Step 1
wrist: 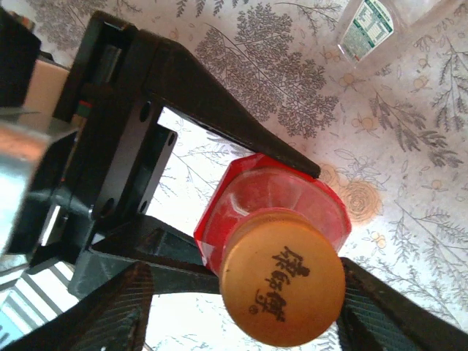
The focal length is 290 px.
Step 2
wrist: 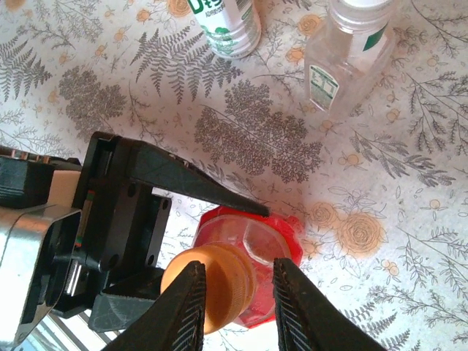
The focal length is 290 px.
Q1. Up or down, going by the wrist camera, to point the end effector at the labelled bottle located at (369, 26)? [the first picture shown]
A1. Up.

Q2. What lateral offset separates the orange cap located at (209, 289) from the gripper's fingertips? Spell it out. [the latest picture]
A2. One centimetre to the left.

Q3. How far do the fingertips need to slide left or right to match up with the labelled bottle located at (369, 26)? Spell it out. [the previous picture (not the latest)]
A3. Ten centimetres to the right.

